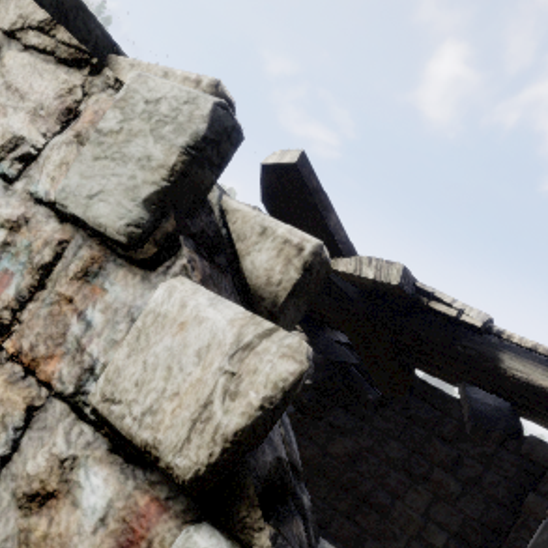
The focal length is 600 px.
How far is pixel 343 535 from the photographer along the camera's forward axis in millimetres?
10086

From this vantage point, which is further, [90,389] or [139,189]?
[139,189]

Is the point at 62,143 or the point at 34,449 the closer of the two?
the point at 34,449

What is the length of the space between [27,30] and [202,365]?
1.36m

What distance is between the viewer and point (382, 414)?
10456 mm

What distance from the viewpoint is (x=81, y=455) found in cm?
144

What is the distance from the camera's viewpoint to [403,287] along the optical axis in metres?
4.25

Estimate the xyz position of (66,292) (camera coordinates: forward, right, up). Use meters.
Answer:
(1.62, -0.58, -0.06)

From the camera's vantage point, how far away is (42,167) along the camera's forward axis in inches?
70.6

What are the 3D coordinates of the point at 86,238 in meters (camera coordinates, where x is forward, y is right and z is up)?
(1.66, -0.53, 0.09)

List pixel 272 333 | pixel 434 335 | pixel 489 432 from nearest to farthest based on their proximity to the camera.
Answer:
1. pixel 272 333
2. pixel 434 335
3. pixel 489 432

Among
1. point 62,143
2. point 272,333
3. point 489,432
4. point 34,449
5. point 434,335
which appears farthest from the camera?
point 489,432

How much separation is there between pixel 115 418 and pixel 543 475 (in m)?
9.54

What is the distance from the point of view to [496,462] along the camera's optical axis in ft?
31.9

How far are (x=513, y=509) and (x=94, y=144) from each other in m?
9.79

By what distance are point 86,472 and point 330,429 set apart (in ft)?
31.6

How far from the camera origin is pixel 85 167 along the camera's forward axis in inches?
65.8

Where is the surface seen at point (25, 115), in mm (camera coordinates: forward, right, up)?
(1885, -784, 486)

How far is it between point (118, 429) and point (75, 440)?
17cm

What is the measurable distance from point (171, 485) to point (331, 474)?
9.63m

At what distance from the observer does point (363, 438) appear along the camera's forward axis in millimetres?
10421

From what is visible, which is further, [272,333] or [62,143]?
[62,143]

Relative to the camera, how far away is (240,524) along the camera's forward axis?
128cm
